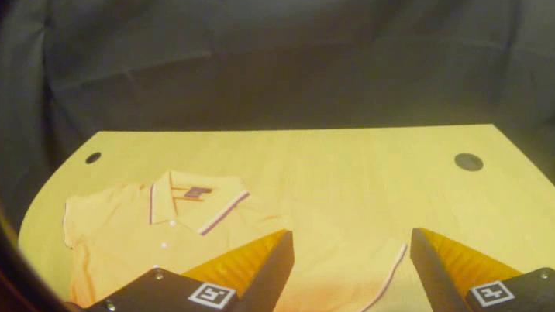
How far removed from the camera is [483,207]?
0.247m

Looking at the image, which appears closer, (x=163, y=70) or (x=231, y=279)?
(x=231, y=279)

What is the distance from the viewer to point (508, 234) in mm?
198

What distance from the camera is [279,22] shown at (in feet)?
1.379

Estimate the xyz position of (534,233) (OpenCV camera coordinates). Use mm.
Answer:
(316, 138, 176)

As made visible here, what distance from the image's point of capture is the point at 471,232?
22.6 centimetres

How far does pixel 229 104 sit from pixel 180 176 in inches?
8.88

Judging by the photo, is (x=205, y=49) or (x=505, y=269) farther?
(x=205, y=49)

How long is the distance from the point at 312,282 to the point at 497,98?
0.556 meters

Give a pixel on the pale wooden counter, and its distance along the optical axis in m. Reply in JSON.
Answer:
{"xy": [351, 176], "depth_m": 0.368}

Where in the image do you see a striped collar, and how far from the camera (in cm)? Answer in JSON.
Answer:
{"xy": [161, 204], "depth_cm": 36.4}

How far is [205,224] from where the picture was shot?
32.2cm

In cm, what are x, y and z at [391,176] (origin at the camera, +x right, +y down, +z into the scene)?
(16.9, 3.9, 34.6)

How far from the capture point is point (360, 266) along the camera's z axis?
0.790 ft

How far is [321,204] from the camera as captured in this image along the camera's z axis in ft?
1.096

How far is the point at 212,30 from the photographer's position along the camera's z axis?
0.460m

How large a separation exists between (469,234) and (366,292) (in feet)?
0.504

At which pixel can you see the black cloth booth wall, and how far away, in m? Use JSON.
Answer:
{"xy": [320, 45], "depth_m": 0.428}

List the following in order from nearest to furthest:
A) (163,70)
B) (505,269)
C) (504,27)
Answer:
(505,269) < (504,27) < (163,70)

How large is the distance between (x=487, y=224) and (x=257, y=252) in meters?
0.294
